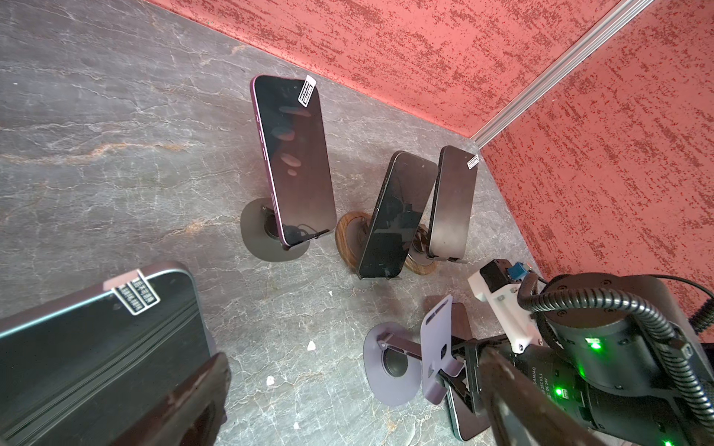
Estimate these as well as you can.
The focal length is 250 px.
Tell me the end-effector-frame translation to the tag located at (308, 86). I need it in inches. Answer: left by 1.6 inches, up by 3.5 inches and forward by 8.5 inches
How far should I advance the hand so its fingertips are level with the phone stand located at (259, 223)? I need it in inches. Answer: 8.1 inches
Side offset from my fingertips to the phone stand located at (259, 223)? I need it in inches. Answer: left by 4.3 inches
